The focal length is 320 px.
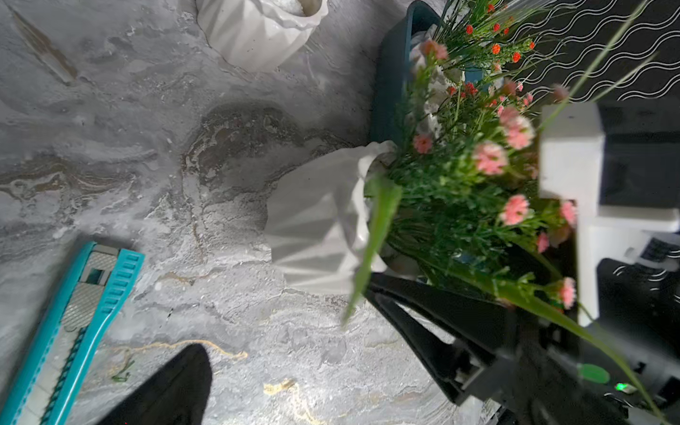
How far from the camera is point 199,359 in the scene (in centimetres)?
9.8

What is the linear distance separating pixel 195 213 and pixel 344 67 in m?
0.24

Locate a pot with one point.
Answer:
(315, 224)

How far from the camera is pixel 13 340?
0.19m

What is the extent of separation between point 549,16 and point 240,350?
92.6cm

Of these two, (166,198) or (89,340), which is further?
(166,198)

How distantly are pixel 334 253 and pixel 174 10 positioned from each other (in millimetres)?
240

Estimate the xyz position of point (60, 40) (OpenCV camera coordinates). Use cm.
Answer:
(-18.4, -10.8, 21.8)

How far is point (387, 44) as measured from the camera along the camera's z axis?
0.41 meters

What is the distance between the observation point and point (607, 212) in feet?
0.41

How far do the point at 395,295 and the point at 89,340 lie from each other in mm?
179

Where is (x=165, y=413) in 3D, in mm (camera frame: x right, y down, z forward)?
(-41, 44, 83)

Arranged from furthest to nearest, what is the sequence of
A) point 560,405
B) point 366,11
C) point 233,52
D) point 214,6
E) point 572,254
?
point 366,11 > point 233,52 > point 214,6 > point 572,254 > point 560,405

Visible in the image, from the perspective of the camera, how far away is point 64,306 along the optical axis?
0.20 metres

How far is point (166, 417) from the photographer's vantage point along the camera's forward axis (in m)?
0.08

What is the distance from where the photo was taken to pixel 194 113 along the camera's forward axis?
267 mm

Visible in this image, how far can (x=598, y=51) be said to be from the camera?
0.64 metres

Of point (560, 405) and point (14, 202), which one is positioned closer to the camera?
point (560, 405)
